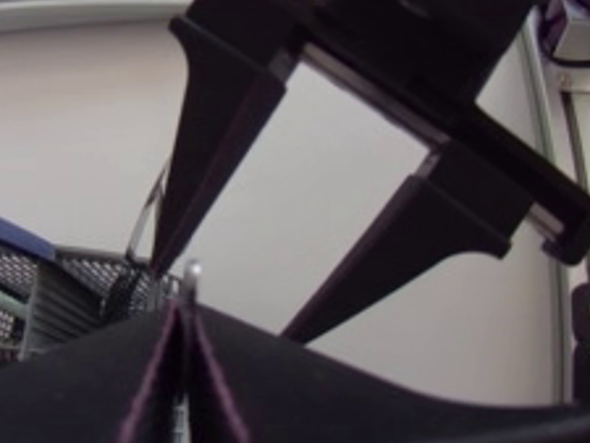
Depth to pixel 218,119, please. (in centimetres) Approximately 16.3 centimetres.
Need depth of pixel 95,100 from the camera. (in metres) Approximately 0.504 metres.
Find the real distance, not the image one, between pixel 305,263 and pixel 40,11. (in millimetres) Approximately 332 millimetres.
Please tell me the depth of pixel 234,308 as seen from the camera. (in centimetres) Approximately 43.5 centimetres.
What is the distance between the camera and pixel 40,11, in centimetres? Approximately 48.8 centimetres.
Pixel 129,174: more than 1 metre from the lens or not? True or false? False.
